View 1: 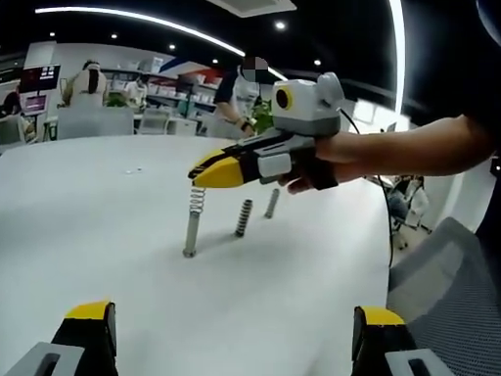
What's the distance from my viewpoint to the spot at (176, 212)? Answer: 0.328 metres
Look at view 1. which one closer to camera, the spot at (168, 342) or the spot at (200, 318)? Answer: the spot at (168, 342)
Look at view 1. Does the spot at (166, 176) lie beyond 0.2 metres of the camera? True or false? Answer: true
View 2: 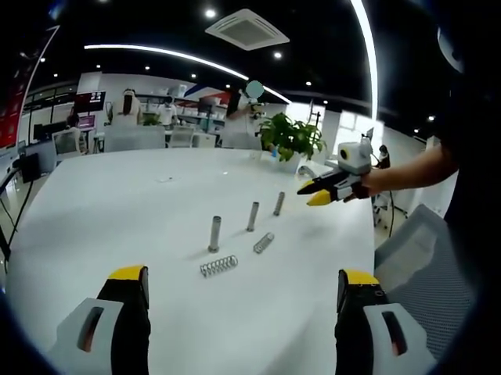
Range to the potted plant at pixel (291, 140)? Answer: 0.849 metres
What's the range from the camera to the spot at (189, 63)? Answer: 3.579 metres
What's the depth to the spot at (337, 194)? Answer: 0.300 metres
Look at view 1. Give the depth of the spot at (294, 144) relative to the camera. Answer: 0.211 metres
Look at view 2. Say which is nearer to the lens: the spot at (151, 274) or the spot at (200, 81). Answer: the spot at (151, 274)
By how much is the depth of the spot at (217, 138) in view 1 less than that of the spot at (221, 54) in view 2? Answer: 1.728 metres
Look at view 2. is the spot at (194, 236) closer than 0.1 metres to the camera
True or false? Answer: false
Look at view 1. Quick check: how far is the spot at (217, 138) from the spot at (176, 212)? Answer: 1.199 metres
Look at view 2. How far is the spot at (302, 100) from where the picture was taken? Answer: 4.670 metres
